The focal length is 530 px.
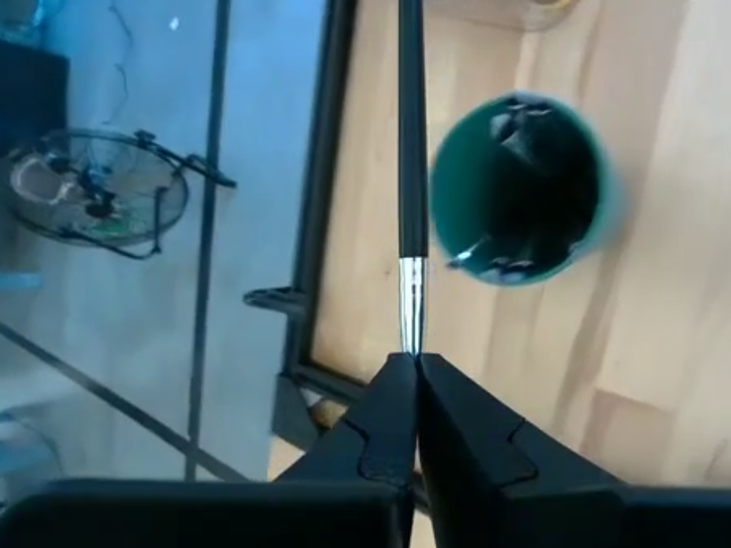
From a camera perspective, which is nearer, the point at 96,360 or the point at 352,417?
the point at 352,417

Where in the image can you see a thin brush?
(409,182)

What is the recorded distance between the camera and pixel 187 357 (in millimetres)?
1974

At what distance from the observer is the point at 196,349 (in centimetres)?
193.6

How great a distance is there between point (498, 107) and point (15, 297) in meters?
3.31

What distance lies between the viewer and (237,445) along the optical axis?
1.83 m

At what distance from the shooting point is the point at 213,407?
189.8 centimetres

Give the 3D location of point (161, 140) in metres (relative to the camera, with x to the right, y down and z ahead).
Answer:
(-0.774, -0.506, 1.988)

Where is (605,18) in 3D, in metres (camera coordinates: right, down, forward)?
(0.148, -0.157, 0.324)

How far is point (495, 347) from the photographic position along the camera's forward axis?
37.7cm

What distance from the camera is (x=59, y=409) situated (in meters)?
2.64

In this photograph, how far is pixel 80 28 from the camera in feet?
7.53

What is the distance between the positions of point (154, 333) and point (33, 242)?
113.6 centimetres

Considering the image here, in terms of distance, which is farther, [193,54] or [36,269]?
[36,269]

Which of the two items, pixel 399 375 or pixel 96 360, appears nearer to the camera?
pixel 399 375

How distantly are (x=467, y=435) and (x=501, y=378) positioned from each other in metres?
0.32

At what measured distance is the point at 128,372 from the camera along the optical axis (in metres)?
2.22

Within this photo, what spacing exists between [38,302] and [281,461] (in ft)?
8.99
